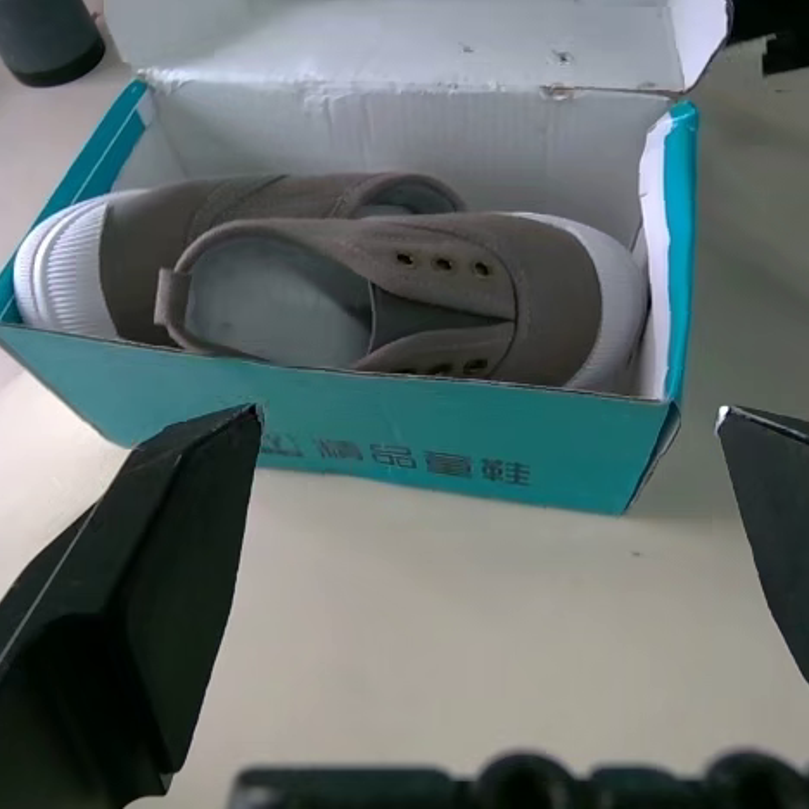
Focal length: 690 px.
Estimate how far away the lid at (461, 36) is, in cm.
23.8
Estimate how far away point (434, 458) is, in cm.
21.1
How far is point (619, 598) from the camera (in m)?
0.207
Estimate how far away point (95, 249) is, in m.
0.202
